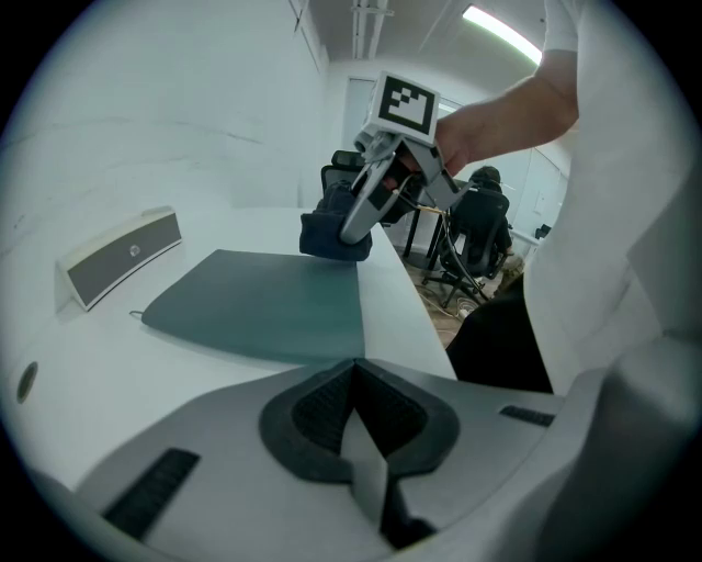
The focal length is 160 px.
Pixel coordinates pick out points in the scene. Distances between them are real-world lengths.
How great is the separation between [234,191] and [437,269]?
246.3cm

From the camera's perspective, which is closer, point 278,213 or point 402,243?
point 278,213

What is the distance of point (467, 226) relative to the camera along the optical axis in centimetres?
115.8

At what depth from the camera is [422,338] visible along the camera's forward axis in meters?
0.133

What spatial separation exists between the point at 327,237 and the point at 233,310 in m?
0.121

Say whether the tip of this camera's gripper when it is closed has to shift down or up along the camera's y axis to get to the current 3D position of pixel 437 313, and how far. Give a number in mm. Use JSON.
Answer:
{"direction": "down", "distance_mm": 296}

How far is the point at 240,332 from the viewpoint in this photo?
0.113 metres

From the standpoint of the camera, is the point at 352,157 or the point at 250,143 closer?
the point at 250,143

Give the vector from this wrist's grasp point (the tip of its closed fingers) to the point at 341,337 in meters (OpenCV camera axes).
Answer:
(-0.017, -0.007, 0.015)

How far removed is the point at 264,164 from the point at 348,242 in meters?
0.919

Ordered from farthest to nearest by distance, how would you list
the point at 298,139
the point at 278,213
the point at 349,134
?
the point at 349,134, the point at 298,139, the point at 278,213

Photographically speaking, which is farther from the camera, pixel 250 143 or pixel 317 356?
pixel 250 143

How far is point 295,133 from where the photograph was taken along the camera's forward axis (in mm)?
966

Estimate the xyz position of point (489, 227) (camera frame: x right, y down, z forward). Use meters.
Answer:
(1.062, -0.394, 1.037)

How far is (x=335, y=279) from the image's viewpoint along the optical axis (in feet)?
0.612

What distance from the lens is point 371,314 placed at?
154mm

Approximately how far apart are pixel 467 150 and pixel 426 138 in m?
0.076

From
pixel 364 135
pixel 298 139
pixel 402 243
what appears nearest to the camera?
pixel 364 135

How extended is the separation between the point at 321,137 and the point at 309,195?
81.2 centimetres

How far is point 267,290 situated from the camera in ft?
0.512

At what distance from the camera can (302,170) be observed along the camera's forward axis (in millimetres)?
1270

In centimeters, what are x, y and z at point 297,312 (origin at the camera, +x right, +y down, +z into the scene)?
(-4.8, 3.0, 13.9)

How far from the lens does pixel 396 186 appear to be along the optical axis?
154mm

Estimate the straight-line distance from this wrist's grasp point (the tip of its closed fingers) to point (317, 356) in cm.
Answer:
3.3

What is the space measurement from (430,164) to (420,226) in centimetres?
282.1

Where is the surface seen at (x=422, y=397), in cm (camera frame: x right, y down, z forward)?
(3.1, 5.4, 6.1)

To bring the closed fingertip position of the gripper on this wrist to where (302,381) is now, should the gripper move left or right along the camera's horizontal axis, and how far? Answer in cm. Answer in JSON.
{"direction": "left", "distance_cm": 3.4}
